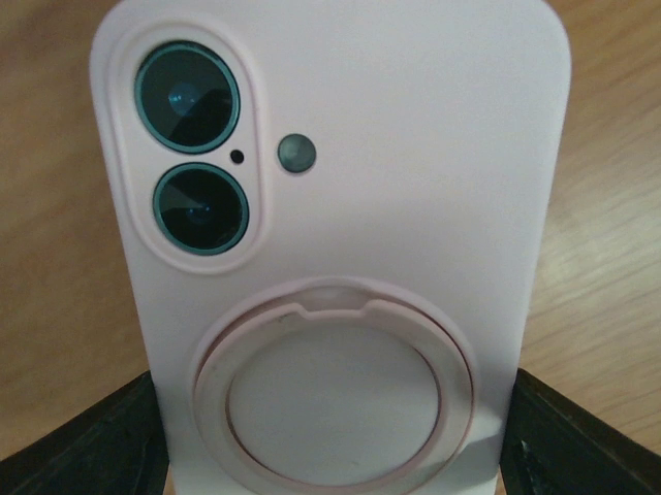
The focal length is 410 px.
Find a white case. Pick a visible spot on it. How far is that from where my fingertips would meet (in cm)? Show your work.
Where the fingertips would meet: at (332, 396), depth ≈ 9.5 cm
White case: at (428, 102), depth ≈ 6.0 cm
Ahead = object depth - fingertip depth = 6.0 - 9.5 = -3.5 cm
Right of the fingertips ≈ 1.4 cm
Down from the fingertips ≈ -5.7 cm
Straight-line distance = √(ahead² + right² + down²) = √((-3.5)² + 1.4² + (-5.7)²) = 6.8 cm
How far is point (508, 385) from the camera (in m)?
0.078
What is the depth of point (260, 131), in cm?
6.1
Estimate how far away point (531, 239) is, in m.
0.068
